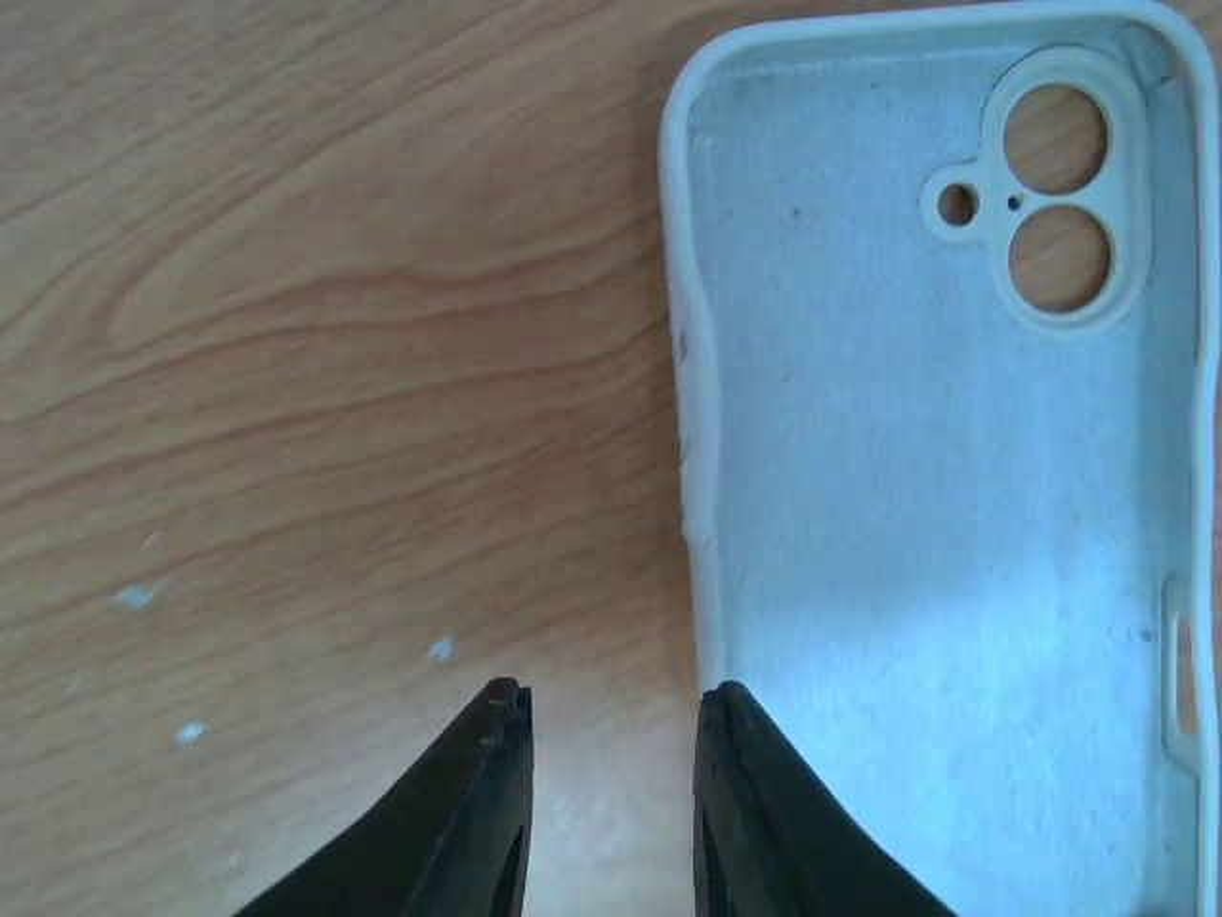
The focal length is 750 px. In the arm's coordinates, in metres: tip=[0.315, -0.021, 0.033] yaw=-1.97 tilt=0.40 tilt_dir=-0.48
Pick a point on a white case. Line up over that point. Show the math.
White case: pixel (948, 486)
Going straight down, the gripper lands at: (617, 646)
Gap right in the picture ≈ 0.051 m
Gap up in the picture ≈ 0.025 m
Picture right, in the arm's axes = (cos(yaw), sin(yaw)) = (cos(-1.97), sin(-1.97)) = (-0.389, -0.921)
Picture up, in the arm's axes = (-sin(yaw), cos(yaw)) = (0.921, -0.389)
Move = gap right · picture right + gap up · picture up = 0.051 · (-0.389, -0.921) + 0.025 · (0.921, -0.389) = (0.003, -0.057) m
New position = tip + move = (0.315, -0.021) + (0.003, -0.057) = (0.318, -0.078) m
Length of the move = √(0.003² + (-0.057)²) = 0.057 m
Lined up already (within 0.02 m)? 0.057 ≥ 0.02, so no
